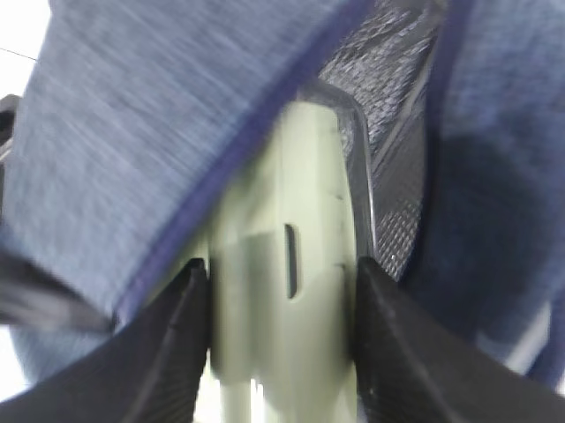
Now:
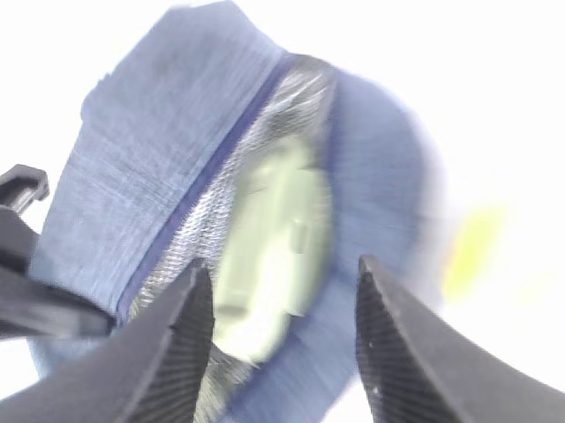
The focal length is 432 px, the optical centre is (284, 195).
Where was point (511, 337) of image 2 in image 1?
out of view
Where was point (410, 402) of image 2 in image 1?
on the gripper
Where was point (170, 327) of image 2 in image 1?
on the gripper
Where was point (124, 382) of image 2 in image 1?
on the gripper
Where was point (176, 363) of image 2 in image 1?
on the gripper
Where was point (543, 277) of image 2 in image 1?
out of view
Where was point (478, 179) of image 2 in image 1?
out of view
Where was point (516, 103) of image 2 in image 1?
out of view
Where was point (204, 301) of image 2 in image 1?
on the gripper
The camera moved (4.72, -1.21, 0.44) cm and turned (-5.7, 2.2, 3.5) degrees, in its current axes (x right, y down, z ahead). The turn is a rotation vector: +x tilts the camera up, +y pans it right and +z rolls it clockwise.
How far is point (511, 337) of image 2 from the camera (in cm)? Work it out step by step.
Same point in image 1: out of view, so can't triangulate
Estimated depth ≈ 16.7 cm
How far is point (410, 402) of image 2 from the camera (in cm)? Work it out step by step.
Same point in image 1: it moves with the camera, so can't triangulate
Estimated depth ≈ 7.3 cm
